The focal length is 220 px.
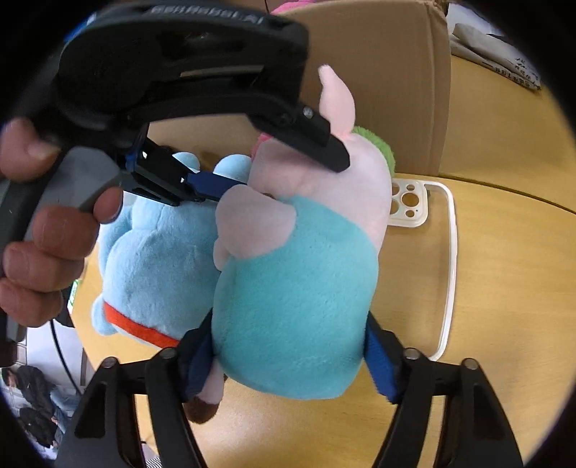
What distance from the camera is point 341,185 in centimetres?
10.5

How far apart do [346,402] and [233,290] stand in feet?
0.400

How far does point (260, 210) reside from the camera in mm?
95

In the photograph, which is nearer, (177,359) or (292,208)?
(177,359)

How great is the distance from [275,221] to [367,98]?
0.430 feet

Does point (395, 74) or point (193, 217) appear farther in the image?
point (193, 217)

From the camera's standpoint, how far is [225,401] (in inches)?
6.45

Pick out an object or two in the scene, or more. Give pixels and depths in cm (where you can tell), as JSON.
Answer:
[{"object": "box wall", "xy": [389, 72], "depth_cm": 10.7}, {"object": "folded paper", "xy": [496, 54]}, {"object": "white phone case", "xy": [425, 215], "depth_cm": 16.0}]

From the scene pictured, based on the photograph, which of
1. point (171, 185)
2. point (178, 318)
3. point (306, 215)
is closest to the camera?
point (306, 215)

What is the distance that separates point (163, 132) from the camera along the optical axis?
0.232 metres

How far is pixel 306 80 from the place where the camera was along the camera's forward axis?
5.37 inches

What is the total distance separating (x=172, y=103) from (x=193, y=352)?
92mm

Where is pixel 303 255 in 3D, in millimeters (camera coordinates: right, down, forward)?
(6, 2, 92)

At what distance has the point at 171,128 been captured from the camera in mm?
223

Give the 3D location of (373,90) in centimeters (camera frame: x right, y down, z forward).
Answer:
(6.3, -12.0, 12.6)

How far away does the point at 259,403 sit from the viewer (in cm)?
15.4

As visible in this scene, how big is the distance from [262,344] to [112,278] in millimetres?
150

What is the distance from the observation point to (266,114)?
0.061 m
